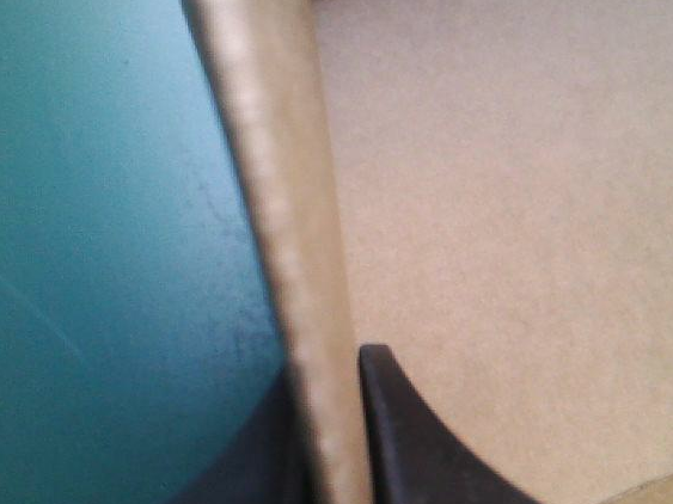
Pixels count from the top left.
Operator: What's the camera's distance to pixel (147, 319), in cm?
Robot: roughly 25.9 centimeters
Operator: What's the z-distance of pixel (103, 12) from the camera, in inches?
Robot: roughly 11.3 inches
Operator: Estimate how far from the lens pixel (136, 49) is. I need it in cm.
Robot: roughly 28.5 centimeters
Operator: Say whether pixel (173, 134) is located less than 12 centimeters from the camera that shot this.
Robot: no
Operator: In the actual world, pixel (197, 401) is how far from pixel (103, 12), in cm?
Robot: roughly 19.2 centimeters
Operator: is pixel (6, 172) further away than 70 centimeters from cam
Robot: no
